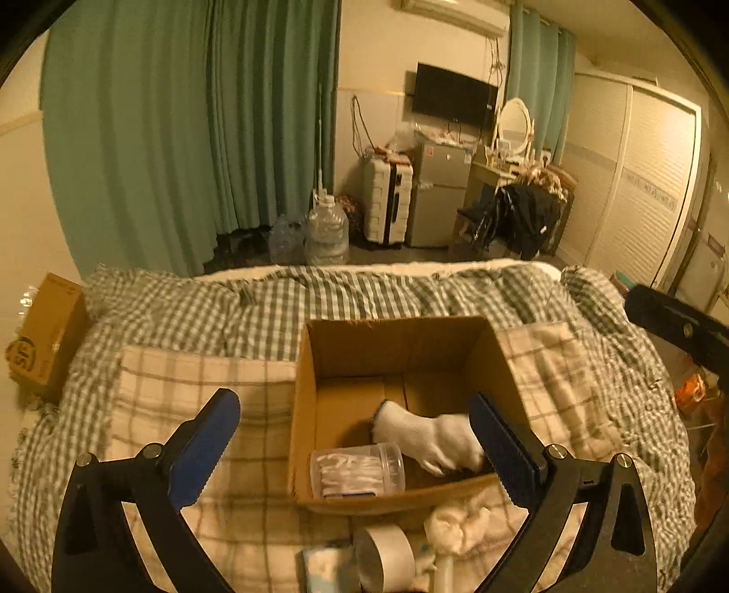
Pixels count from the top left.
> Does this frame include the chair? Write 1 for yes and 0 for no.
1
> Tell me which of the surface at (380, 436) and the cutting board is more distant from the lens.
Not visible
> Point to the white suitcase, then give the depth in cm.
(387, 201), 171.0 cm
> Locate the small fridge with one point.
(440, 192)
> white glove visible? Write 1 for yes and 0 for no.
1
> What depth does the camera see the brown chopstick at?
No brown chopstick in this image
